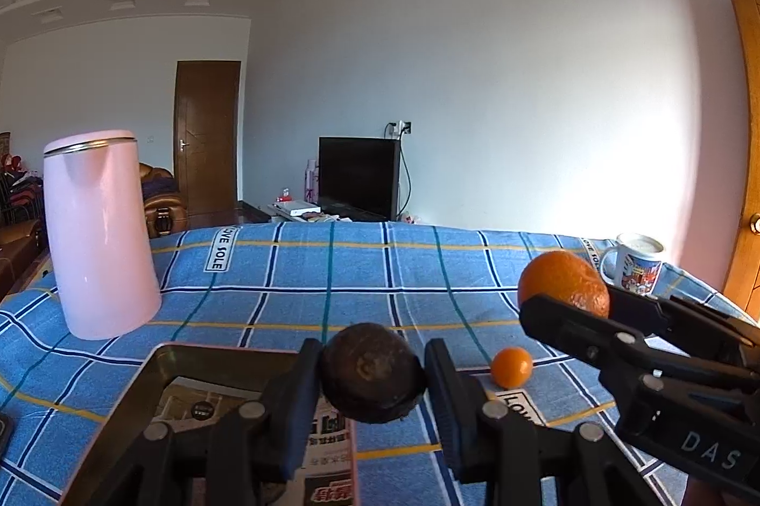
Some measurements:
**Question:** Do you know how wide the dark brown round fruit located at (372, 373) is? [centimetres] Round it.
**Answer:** 4 cm

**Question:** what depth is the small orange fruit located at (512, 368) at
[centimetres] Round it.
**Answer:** 25 cm

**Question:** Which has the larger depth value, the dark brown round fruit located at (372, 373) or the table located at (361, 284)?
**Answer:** the table

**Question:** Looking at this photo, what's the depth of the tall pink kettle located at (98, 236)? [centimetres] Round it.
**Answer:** 24 cm

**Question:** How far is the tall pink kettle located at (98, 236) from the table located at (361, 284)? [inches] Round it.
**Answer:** 13 in

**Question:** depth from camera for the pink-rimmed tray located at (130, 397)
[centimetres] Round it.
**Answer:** 16 cm

